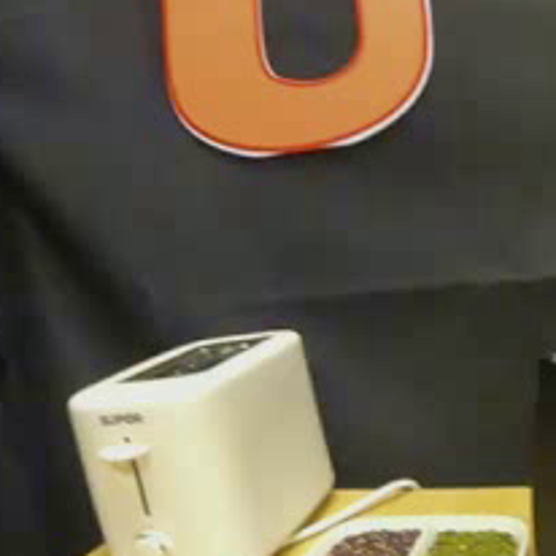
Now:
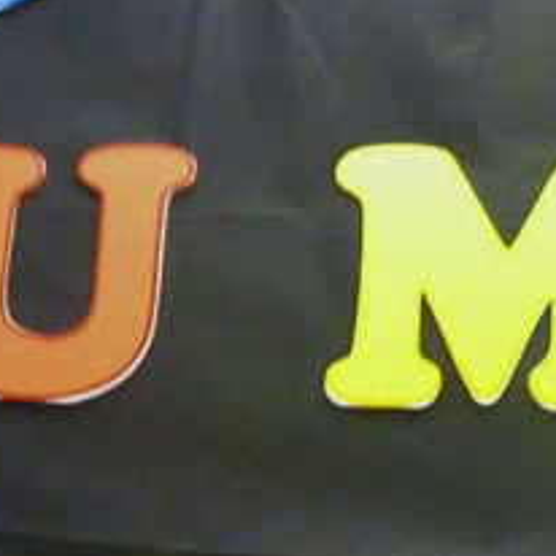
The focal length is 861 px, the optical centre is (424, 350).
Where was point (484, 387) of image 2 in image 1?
out of view
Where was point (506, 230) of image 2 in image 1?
out of view
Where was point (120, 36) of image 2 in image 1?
out of view
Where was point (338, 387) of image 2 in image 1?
out of view
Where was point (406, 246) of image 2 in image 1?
out of view
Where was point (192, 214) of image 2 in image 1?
out of view
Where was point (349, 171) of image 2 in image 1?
out of view
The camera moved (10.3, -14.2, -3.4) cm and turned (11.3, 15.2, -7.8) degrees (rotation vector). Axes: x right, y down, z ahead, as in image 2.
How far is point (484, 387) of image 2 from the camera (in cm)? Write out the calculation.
Match in image 1: out of view, so can't triangulate
Estimated depth ≈ 84.5 cm
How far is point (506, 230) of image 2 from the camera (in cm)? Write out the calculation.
Match in image 1: out of view, so can't triangulate
Estimated depth ≈ 85.2 cm
